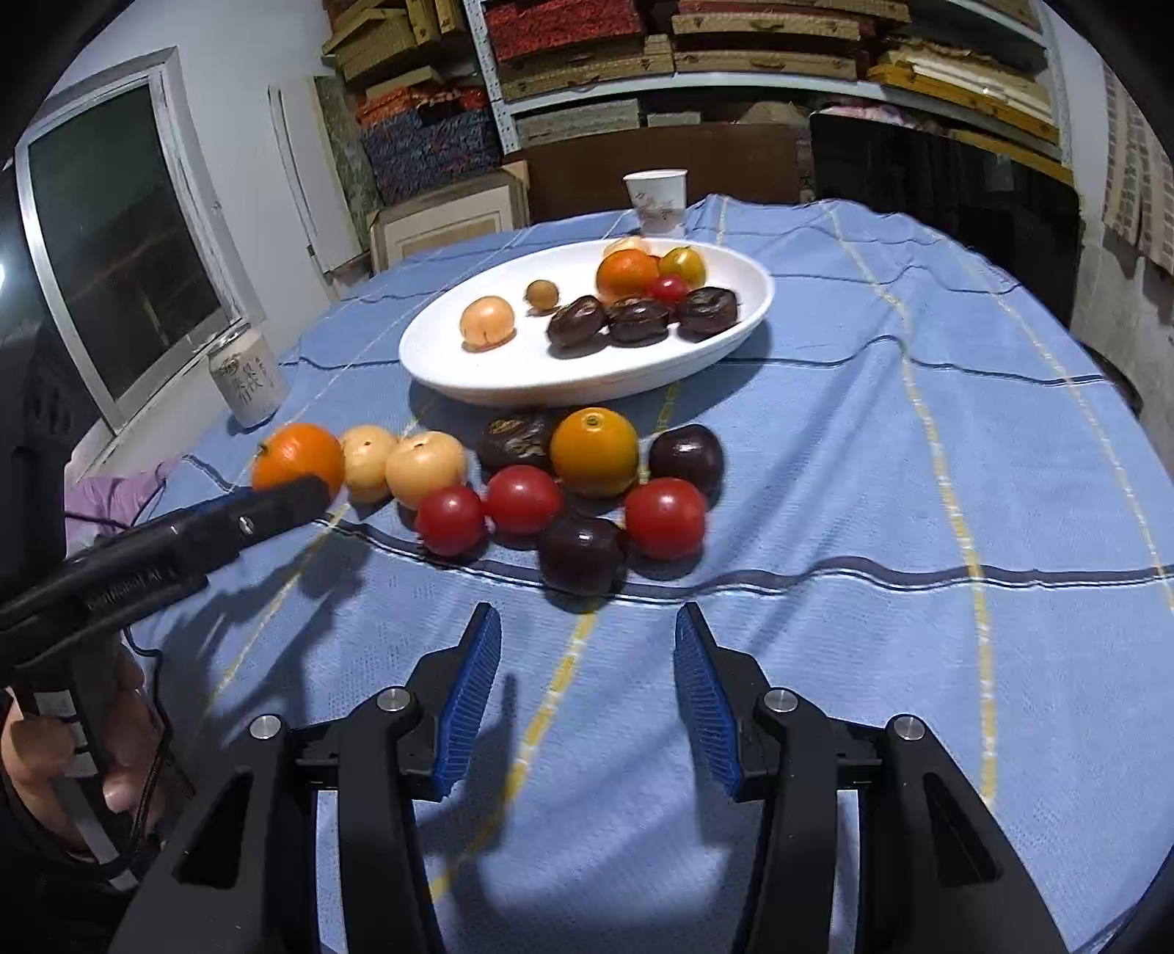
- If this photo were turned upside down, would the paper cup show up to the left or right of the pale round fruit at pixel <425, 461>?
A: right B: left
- B
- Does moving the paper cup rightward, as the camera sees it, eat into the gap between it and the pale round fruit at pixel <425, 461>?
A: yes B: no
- B
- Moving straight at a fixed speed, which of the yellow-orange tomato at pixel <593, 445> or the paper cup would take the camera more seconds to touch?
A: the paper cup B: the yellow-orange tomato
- A
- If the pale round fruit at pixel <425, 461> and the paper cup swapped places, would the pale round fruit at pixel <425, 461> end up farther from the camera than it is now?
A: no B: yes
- B
